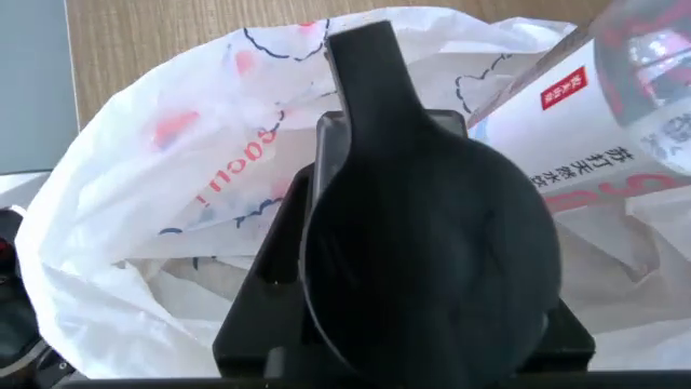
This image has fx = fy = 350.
I'd like the distance from the camera to the spot at [129, 217]. Measure in inches.

I'd estimate 6.3 inches.

Can you tell how far the spot at [125, 55] is from the camera? Measure in inches.

Its depth is about 7.9 inches.

From where this photo was taken, how far away is the spot at [105, 43]? Measure in inches.

7.9 inches, roughly.

Quick one: depth of the spot at [177, 90]? Measure in inches.

Somewhere near 5.8 inches.

depth check: the spot at [191, 168] vs the spot at [77, 77], which is farther

The more distant is the spot at [77, 77].

Quick check: how far is the spot at [191, 168] from the spot at [120, 72]? Measure in inches.

It comes to 3.3 inches.

